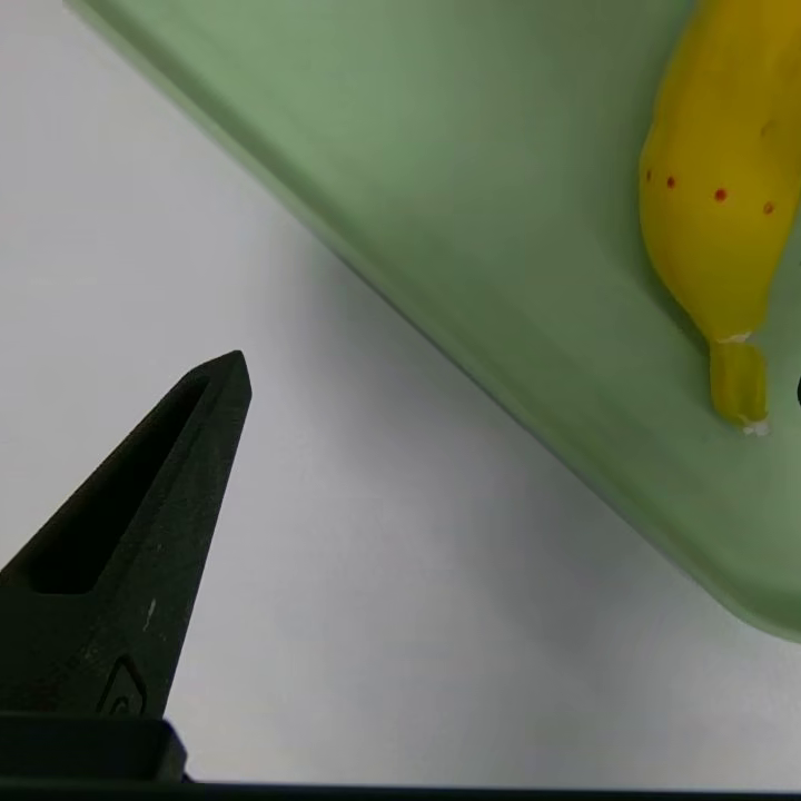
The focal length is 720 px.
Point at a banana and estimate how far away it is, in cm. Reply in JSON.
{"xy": [772, 53], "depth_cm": 13.5}
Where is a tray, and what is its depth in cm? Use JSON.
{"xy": [432, 120], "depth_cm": 17.9}
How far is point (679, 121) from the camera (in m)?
0.144
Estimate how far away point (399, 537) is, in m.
0.191
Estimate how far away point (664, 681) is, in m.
0.184
